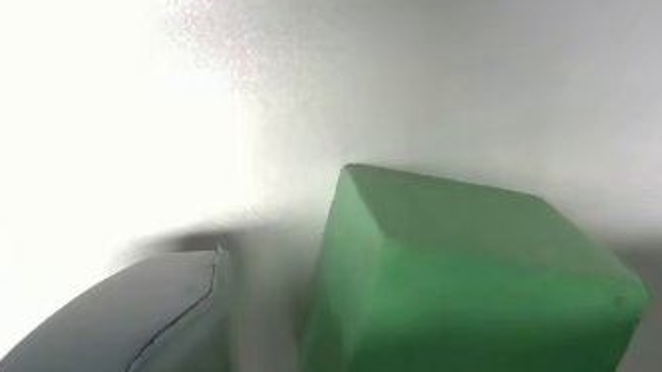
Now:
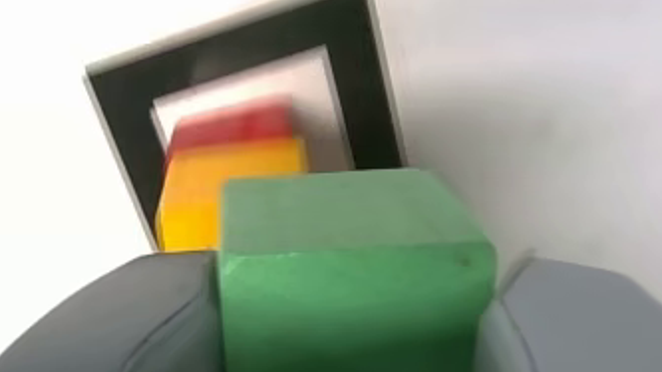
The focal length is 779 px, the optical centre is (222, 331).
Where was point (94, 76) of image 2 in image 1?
out of view
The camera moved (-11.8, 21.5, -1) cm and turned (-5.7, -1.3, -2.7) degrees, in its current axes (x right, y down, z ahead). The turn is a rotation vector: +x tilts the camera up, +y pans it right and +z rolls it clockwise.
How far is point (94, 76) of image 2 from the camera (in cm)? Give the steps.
Same point in image 1: out of view, so can't triangulate
Estimated depth: about 26.4 cm
